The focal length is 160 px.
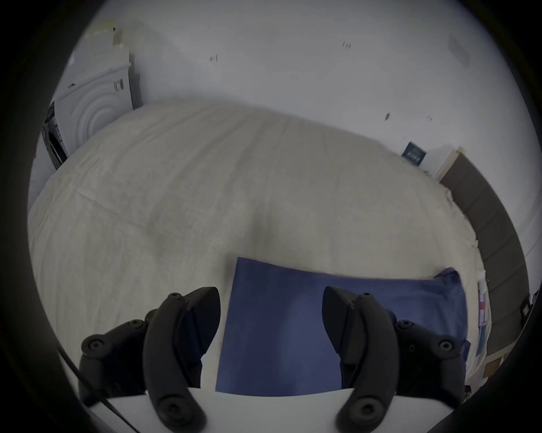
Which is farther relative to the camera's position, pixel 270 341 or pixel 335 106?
pixel 335 106

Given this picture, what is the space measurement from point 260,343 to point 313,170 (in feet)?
1.169

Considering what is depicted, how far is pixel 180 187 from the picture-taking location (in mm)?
260

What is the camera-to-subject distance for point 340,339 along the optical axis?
0.223 feet

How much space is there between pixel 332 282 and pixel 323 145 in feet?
1.439

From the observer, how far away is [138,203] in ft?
0.730

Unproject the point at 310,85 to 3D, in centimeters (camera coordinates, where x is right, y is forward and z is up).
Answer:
(19.2, 60.1, 65.3)

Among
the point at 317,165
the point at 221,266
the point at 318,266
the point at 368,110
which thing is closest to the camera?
the point at 221,266

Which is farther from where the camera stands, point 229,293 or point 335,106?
point 335,106

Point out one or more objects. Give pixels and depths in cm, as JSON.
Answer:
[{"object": "shirt", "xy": [279, 336], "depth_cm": 15.4}]

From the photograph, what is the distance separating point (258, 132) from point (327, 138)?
26.5 centimetres

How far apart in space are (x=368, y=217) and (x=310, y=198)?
5.30 inches

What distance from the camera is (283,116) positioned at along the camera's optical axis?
0.616m

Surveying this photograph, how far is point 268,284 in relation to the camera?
0.624ft

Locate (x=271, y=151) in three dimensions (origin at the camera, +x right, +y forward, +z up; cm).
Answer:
(-0.1, 38.4, 16.6)

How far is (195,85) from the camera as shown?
653 mm

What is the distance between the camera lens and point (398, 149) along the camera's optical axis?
716mm

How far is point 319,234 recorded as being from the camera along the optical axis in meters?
0.250
